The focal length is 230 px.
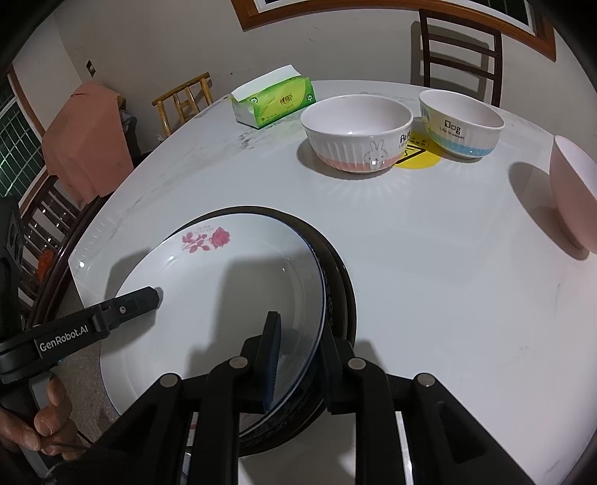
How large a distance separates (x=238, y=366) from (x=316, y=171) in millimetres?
221

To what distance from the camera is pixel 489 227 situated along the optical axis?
152 millimetres

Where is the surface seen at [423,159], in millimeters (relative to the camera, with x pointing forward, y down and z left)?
(217, -114, -150)

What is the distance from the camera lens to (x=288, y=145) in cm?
29.2

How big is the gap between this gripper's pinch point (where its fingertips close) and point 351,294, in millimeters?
37

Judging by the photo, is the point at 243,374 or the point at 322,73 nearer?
the point at 243,374

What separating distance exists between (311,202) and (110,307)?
0.194 m

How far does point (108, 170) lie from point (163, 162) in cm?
181.1

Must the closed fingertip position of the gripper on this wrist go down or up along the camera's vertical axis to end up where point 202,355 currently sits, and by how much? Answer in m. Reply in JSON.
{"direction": "down", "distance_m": 0.033}

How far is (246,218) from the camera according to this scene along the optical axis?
17.2 centimetres

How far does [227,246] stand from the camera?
0.180 metres

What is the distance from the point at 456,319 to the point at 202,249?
0.206 m

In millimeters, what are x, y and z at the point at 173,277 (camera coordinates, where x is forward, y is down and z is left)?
(178, 17, 105)

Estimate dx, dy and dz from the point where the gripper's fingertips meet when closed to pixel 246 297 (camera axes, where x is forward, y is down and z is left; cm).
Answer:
(3.2, -0.8, 3.6)

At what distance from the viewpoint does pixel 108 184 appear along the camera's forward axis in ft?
4.869

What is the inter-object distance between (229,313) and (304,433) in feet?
0.325

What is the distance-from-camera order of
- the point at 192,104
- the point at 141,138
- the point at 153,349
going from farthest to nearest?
the point at 141,138, the point at 192,104, the point at 153,349

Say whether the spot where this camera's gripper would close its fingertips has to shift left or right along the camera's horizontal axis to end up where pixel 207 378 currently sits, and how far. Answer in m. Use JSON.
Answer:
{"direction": "left", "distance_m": 0.031}

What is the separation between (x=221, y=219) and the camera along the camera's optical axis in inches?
7.10

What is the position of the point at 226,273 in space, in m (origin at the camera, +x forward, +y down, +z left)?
(0.175, 0.013, 0.054)

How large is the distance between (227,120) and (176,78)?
4.396ft

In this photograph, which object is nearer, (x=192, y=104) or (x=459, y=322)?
(x=459, y=322)

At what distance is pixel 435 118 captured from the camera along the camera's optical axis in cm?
17.8

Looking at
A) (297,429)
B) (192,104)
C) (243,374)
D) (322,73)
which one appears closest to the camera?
(243,374)

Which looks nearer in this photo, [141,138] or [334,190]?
[334,190]

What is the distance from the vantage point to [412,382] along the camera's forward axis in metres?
0.064

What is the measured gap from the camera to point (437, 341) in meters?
0.123
